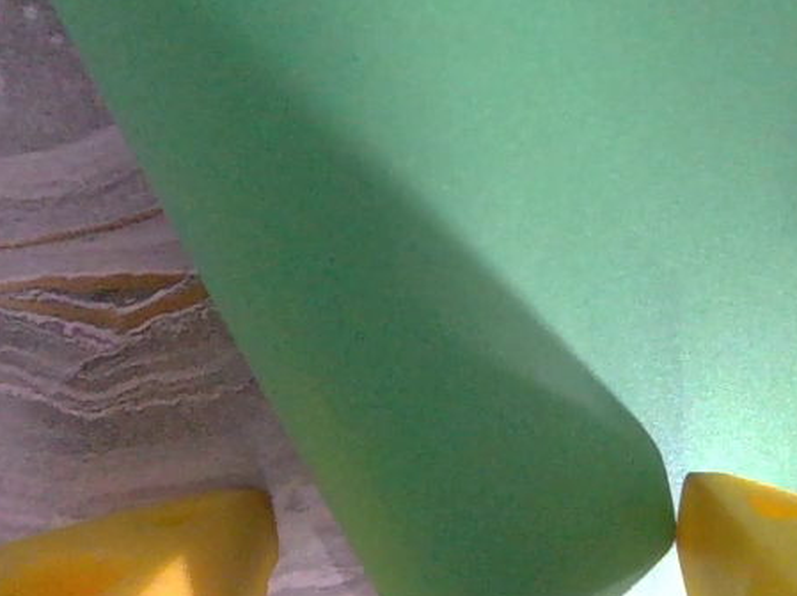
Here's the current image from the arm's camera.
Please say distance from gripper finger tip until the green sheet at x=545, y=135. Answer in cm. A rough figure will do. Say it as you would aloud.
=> five centimetres
